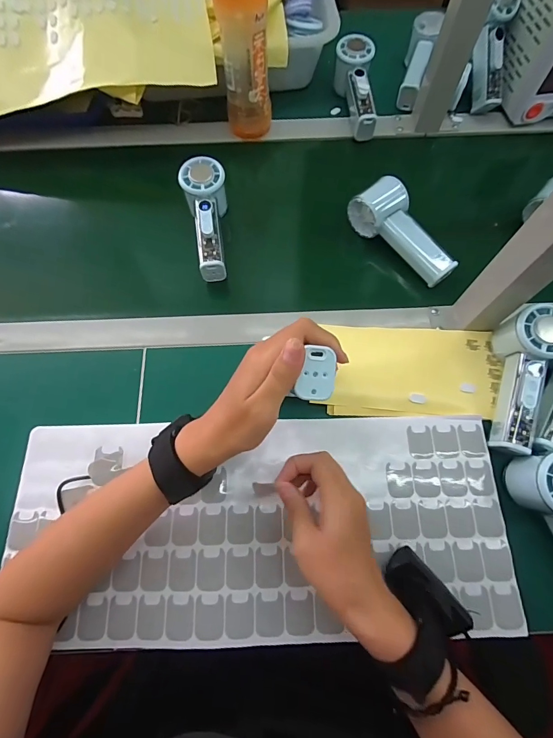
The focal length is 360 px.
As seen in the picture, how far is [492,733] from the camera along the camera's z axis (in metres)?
0.261

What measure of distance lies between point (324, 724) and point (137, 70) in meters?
0.968

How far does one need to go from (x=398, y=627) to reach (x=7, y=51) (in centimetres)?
78.9

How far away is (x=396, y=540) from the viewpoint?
1.129 feet

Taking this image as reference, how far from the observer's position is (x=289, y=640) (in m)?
0.317

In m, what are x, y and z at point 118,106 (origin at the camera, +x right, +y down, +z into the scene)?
(-0.248, -0.411, 0.561)

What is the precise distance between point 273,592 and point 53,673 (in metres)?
0.513

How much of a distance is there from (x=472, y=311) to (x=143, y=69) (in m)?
0.518

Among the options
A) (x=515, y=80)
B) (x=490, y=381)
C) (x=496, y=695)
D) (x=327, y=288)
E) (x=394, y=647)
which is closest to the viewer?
(x=394, y=647)

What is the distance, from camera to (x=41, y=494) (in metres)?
0.359

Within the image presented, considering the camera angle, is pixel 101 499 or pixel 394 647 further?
pixel 101 499

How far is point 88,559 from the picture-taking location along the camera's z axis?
0.935 ft

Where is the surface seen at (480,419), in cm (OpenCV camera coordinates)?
(21.5, 5.4, 38.0)

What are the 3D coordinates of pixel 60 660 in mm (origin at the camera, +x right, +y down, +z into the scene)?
(-353, 478, 588)

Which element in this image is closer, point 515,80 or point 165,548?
point 165,548

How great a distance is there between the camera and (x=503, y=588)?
0.329m

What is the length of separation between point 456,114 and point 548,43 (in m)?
0.120

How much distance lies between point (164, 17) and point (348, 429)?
602 mm

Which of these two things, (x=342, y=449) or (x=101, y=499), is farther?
(x=342, y=449)

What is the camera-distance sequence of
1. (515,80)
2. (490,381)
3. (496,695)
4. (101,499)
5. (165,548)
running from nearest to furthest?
(101,499)
(165,548)
(490,381)
(515,80)
(496,695)

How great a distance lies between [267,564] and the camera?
13.24 inches

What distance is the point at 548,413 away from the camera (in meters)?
0.361

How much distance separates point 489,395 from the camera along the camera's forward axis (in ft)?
1.309
